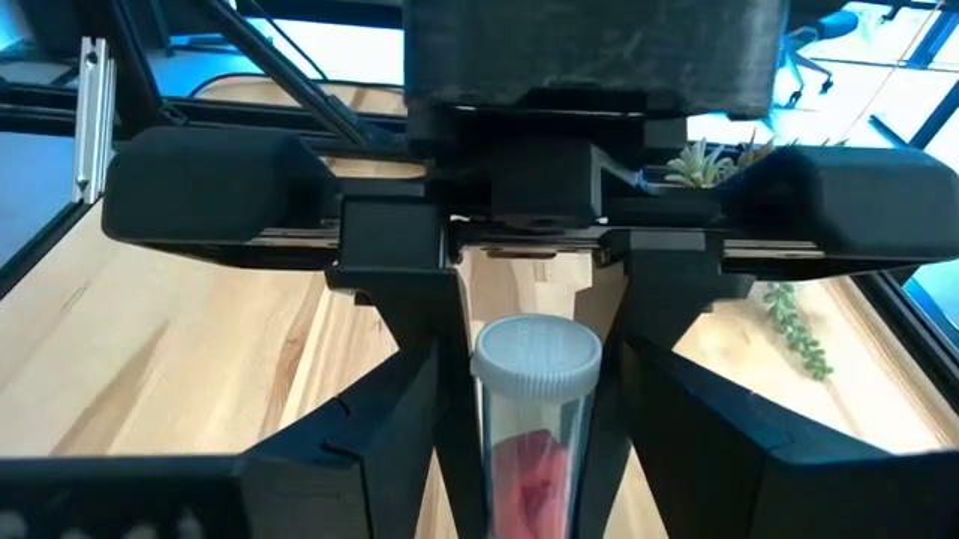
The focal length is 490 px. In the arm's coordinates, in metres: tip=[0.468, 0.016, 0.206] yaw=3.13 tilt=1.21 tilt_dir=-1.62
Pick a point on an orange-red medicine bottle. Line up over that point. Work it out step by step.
Orange-red medicine bottle: at (528, 448)
Spot straight below the gripper: below the picture
Gap right in the picture ≈ -0.001 m
Gap up in the picture ≈ -0.018 m, ignoring height (the point only appears above the landing spot because of the viewpoint)
Picture right, in the arm's axes = (cos(yaw), sin(yaw)) = (cos(3.13), sin(3.13)) = (-1.000, 0.012)
Picture up, in the arm's axes = (-sin(yaw), cos(yaw)) = (-0.012, -1.000)
Move = gap right * picture right + gap up * picture up = -0.001 * (-1.000, 0.012) + (-0.018) * (-0.012, -1.000) = (0.001, 0.018) m
New position = tip + move = (0.468, 0.016) + (0.001, 0.018) = (0.469, 0.034) m
Length of the move = sqrt(0.001^2 + 0.018^2) = 0.018 m
Lined up before the move (within 0.02 m)? 0.018 < 0.02, so yes
